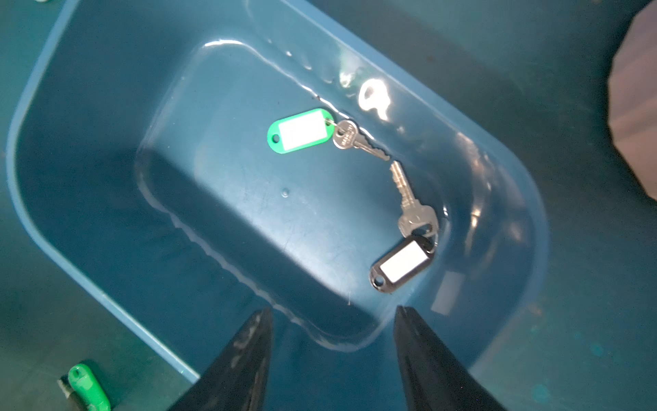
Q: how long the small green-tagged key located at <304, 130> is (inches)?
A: 1.9 inches.
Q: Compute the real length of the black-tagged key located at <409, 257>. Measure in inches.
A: 1.9 inches.
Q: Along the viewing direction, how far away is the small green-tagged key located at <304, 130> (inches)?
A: 6.4 inches.
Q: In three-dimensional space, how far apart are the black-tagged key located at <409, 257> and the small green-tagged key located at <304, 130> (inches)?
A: 4.3 inches.
